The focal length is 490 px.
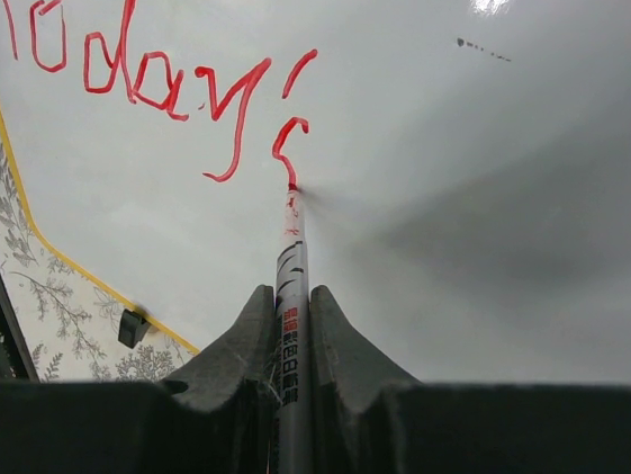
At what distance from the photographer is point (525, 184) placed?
0.145 meters

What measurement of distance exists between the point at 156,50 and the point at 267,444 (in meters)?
0.159

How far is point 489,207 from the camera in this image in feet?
0.508

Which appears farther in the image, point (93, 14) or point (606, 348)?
point (93, 14)

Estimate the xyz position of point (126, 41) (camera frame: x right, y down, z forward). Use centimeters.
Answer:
(-7.8, -8.1, 19.6)

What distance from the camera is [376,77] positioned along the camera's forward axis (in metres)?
0.150

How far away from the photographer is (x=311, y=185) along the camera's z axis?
18.8 centimetres

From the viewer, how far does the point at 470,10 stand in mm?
126

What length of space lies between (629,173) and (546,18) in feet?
0.151

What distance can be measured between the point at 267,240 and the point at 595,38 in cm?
14.5

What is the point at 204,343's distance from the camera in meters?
0.314

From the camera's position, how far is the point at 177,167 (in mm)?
226

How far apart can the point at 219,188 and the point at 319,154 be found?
0.060 m

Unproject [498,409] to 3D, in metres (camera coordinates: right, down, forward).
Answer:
(0.012, 0.011, 0.032)

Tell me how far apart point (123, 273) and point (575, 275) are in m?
0.265

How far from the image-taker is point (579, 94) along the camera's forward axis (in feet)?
0.409

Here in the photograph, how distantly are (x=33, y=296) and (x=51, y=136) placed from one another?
0.181 meters

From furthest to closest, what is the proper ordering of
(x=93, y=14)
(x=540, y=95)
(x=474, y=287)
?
(x=93, y=14) → (x=474, y=287) → (x=540, y=95)

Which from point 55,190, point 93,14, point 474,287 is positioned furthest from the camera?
point 55,190

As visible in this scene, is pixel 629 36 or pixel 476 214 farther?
pixel 476 214

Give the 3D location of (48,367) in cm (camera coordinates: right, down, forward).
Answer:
(-21.4, 10.5, 37.9)

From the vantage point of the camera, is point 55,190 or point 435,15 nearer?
point 435,15

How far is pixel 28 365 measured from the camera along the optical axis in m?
0.393
